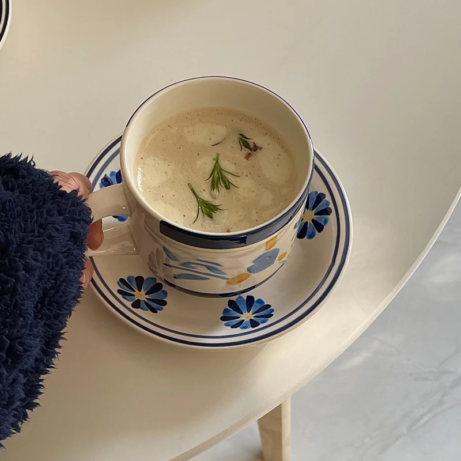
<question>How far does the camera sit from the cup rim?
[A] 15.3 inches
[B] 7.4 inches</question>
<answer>[A] 15.3 inches</answer>
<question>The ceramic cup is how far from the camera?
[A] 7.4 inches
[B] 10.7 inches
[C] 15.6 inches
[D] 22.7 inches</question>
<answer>[C] 15.6 inches</answer>
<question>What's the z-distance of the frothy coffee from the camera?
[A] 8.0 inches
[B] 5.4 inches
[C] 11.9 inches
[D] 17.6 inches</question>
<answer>[D] 17.6 inches</answer>
